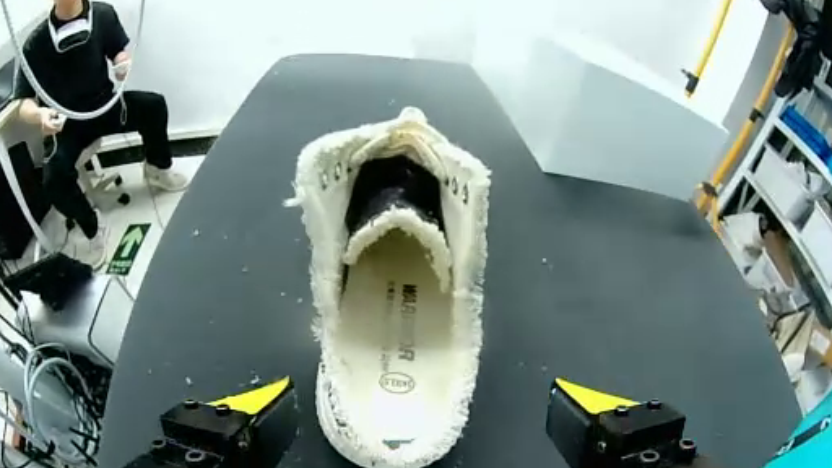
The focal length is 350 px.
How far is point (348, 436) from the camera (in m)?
0.128
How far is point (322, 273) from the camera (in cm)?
14.9
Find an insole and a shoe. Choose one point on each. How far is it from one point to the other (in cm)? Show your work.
Insole: pixel (397, 319), depth ≈ 18.8 cm
Shoe: pixel (394, 199), depth ≈ 17.8 cm
Difference in the image plane ≈ 6.5 cm
Depth difference = 18.8 - 17.8 = 1.0 cm
Straight-line distance = √(difference in the image plane² + depth difference²) = √(6.5² + 1.0²) = 6.6 cm
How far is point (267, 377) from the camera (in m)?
0.173
